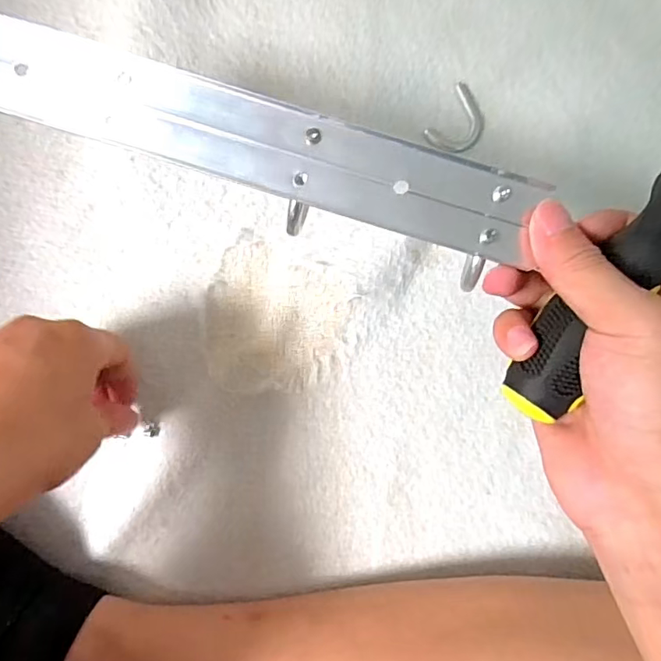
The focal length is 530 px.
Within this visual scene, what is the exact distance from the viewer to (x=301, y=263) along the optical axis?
326 mm

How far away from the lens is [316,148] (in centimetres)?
20.4

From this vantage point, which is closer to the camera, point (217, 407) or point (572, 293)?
point (572, 293)

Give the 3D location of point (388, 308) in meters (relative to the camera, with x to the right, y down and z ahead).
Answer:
(0.036, -0.014, 0.328)

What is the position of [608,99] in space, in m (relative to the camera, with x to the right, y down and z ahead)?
(0.189, -0.157, 0.361)

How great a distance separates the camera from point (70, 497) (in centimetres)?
30.2

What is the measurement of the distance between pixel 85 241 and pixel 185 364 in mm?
96

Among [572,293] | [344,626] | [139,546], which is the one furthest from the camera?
[139,546]

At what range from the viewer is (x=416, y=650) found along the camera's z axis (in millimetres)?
244

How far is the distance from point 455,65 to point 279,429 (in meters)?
0.269

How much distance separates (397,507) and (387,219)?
18.1 cm

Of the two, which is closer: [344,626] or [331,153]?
[331,153]

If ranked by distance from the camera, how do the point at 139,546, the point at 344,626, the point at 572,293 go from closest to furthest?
1. the point at 572,293
2. the point at 344,626
3. the point at 139,546

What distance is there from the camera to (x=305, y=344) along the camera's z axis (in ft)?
1.044

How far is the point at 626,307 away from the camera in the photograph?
0.168 meters

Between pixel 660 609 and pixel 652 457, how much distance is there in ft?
0.172

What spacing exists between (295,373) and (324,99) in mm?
178

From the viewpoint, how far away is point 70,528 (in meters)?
0.300

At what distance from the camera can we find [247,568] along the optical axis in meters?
0.303

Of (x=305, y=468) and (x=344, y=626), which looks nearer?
(x=344, y=626)

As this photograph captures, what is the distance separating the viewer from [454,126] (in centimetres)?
35.3

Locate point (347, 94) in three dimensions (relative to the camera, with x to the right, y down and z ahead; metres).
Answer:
(0.011, -0.153, 0.345)

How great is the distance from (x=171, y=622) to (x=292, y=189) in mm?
223
